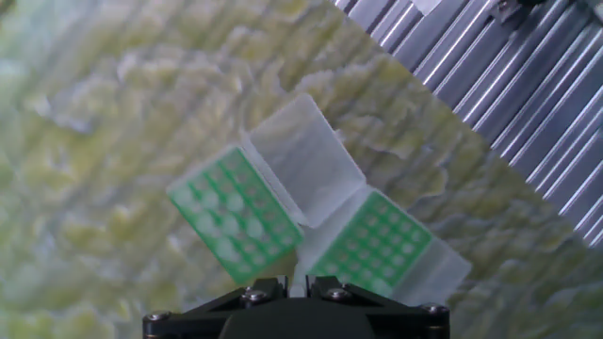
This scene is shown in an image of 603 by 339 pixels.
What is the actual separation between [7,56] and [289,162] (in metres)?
0.358

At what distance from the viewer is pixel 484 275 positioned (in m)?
0.638

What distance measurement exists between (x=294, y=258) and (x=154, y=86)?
28.9 cm

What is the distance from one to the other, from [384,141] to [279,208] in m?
0.213

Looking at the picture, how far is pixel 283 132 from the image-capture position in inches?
22.05

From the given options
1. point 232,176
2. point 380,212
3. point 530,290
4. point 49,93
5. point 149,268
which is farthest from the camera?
point 530,290

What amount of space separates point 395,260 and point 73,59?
1.451 feet

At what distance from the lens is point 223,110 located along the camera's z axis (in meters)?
0.545

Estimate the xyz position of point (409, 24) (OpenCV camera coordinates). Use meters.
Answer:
(0.139, -0.187, 0.565)

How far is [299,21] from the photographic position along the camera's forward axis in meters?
0.541

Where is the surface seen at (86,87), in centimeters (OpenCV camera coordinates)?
(-26.3, -9.5, 51.7)

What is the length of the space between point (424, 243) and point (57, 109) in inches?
18.07

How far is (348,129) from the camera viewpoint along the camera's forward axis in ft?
1.879

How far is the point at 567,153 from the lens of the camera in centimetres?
63.0

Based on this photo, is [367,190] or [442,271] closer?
[367,190]

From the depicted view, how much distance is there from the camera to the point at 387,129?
1.905ft

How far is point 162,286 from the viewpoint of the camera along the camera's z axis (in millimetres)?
570

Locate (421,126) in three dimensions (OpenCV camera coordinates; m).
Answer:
(0.162, -0.054, 0.587)

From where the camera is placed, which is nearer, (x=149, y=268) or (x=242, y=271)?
(x=242, y=271)

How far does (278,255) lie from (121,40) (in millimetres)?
319

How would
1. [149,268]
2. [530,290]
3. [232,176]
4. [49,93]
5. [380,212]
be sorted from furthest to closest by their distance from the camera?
1. [530,290]
2. [149,268]
3. [49,93]
4. [380,212]
5. [232,176]

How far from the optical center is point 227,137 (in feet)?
1.807

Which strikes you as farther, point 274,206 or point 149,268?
point 149,268
